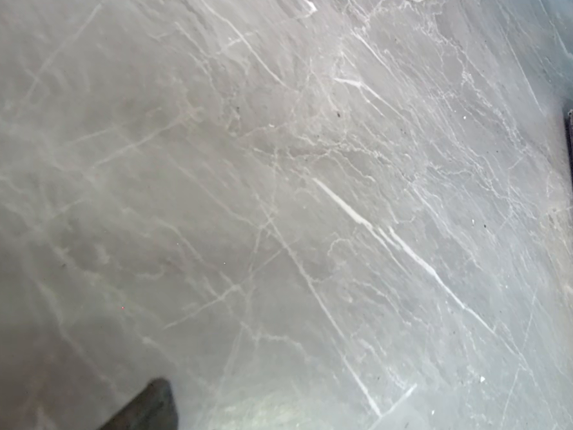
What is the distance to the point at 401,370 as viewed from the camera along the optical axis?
0.584 feet

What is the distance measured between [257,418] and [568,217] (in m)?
0.23

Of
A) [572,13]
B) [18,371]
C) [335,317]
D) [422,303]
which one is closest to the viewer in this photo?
[18,371]

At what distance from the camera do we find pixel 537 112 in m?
0.25

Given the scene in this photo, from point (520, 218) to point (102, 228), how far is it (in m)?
0.21

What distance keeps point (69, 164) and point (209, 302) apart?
0.05 m

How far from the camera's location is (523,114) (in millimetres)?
244

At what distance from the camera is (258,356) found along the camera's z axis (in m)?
0.15

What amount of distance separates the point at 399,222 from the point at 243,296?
0.239ft

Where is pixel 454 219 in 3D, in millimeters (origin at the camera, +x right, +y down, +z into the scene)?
(82, 3, 202)

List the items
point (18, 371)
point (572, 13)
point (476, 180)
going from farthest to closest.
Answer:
1. point (572, 13)
2. point (476, 180)
3. point (18, 371)

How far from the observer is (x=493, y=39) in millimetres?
235

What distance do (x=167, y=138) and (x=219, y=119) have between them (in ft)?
0.06

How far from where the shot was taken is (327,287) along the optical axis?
0.16m

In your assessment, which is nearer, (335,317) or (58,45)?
(58,45)

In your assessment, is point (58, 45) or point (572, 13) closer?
point (58, 45)

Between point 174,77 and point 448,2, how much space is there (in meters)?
0.16

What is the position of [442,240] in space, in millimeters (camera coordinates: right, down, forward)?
(74, 12, 197)

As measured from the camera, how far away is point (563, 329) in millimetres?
241

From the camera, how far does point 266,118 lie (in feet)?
0.51

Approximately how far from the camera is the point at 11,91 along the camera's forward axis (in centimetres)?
12.4

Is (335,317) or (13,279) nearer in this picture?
(13,279)

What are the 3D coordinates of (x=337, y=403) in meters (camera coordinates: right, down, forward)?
(0.020, 0.062, 0.162)
